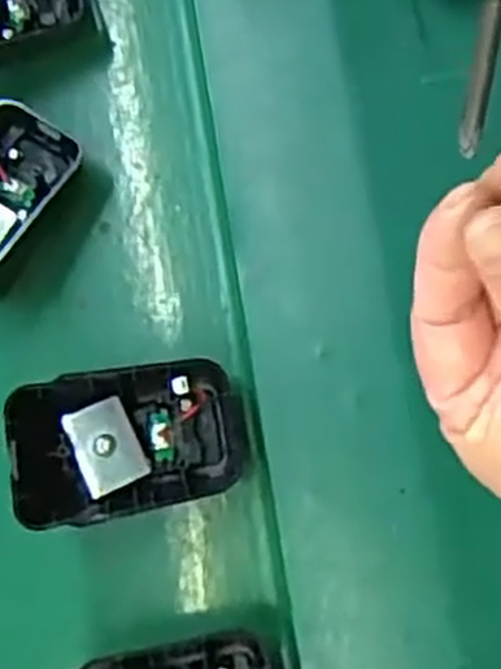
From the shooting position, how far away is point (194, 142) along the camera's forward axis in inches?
13.46

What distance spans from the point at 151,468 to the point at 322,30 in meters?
0.164

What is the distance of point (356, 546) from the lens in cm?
30.7

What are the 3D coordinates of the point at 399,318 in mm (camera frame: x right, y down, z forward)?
(50, -6, 314)

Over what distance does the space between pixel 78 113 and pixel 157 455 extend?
0.431 feet

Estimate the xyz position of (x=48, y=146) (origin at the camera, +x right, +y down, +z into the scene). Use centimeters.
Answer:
(-7.4, -6.9, 34.1)

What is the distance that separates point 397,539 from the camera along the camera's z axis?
0.307 meters

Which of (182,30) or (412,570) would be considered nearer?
(412,570)

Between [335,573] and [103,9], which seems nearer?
[335,573]

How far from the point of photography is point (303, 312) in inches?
12.47

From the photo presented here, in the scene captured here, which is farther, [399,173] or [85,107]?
[85,107]

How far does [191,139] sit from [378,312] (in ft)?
0.314

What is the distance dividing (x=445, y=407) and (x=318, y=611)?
4.08 inches

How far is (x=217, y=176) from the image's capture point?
33.9 centimetres

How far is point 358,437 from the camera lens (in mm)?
312

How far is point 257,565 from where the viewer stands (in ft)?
1.069

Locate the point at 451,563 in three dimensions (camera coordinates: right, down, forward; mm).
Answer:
(63, 71, 306)

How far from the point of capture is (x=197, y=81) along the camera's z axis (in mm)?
344

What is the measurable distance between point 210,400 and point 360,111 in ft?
0.368

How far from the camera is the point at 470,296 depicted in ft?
0.725
